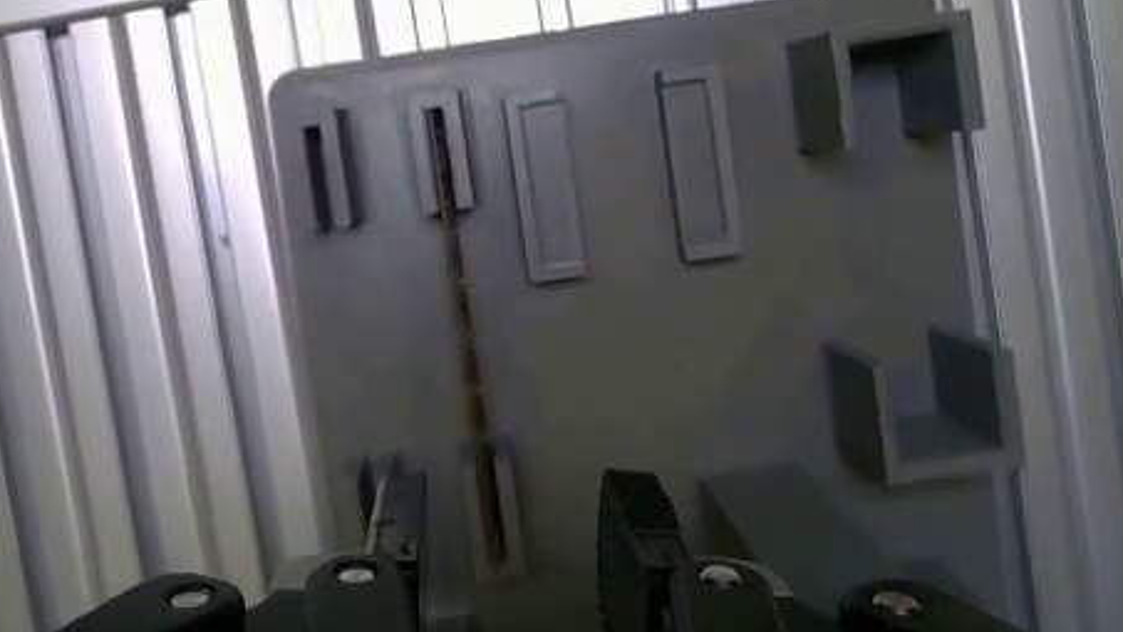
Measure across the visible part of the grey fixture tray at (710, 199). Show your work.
Actual span ≈ 20.6 cm
Opposite edges: (315, 411), (969, 312)
Apparent span = √((969 - 315)² + (411 - 312)²) = 661 px
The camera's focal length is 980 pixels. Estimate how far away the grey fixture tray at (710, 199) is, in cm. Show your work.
Depth = focal length · actual span / apparent span = 980 · 20.6 / 661 = 30.5 cm
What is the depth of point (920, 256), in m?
0.301
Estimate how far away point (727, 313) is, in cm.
30.3
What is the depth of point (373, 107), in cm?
30.3
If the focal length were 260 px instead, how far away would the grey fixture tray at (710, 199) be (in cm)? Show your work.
Depth = focal length · actual span / apparent span = 260 · 20.6 / 661 = 8.1 cm
